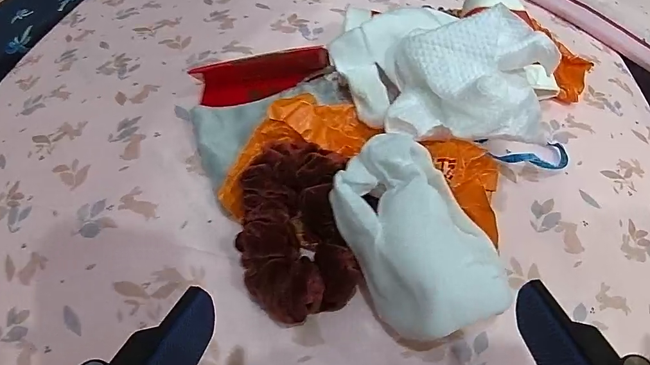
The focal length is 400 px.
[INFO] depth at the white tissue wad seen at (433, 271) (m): 0.159
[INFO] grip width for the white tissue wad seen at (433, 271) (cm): 5.4
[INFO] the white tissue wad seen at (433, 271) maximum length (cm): 9.5
